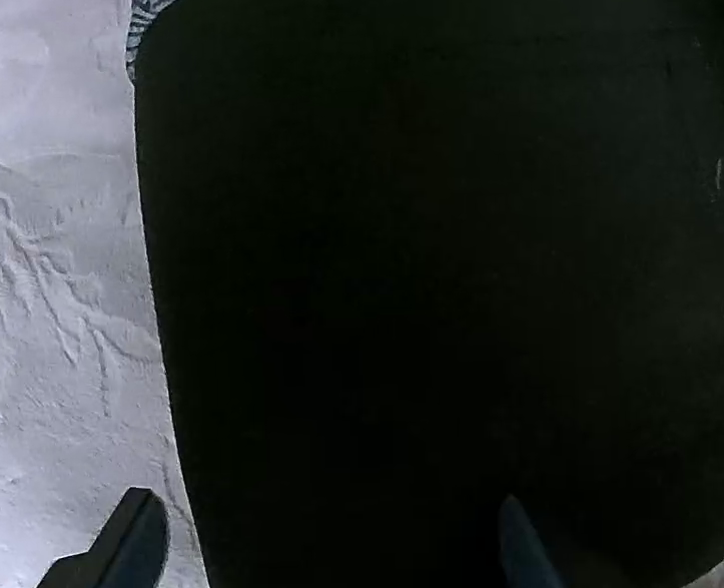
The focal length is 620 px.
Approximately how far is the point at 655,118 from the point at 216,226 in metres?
0.125

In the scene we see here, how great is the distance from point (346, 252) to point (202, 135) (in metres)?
0.047

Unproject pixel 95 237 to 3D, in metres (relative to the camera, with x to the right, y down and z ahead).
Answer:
(-0.088, -0.020, 0.191)

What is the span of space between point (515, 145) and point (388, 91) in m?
0.035

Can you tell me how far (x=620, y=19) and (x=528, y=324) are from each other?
10.4 cm

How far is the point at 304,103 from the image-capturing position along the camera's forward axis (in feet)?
0.492

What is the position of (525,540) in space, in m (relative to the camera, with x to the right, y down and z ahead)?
(0.029, 0.043, 0.100)

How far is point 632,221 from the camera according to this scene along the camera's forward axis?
0.150 metres

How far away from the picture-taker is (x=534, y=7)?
0.163 metres

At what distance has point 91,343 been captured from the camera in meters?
0.183

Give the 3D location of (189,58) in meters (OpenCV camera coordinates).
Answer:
(-0.046, -0.064, 0.154)

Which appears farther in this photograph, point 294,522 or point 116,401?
point 116,401

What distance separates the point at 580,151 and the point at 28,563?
0.206 meters

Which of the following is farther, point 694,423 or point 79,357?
point 79,357

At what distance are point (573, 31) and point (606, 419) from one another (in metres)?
0.110

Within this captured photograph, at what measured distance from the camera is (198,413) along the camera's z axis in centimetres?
12.6

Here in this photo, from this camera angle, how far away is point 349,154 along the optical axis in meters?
0.148

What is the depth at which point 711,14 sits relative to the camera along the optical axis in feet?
0.552

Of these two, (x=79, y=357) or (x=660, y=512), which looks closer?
(x=660, y=512)

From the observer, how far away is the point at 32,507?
0.552 ft

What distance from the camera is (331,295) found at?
14.0cm
